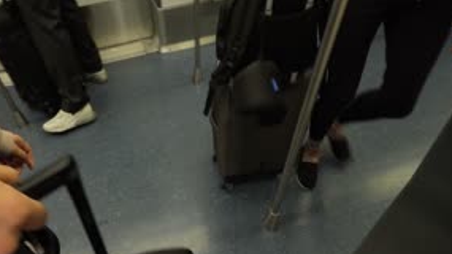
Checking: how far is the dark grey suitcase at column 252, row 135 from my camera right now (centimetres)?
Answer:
Somewhere near 151 centimetres.
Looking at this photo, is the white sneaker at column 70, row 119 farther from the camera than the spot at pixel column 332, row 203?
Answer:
Yes.
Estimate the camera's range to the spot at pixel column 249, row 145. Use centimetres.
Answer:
Its depth is about 154 centimetres.
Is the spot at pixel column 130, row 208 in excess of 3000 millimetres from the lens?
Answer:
No.
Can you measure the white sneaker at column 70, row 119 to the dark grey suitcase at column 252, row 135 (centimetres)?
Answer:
They're about 88 centimetres apart.
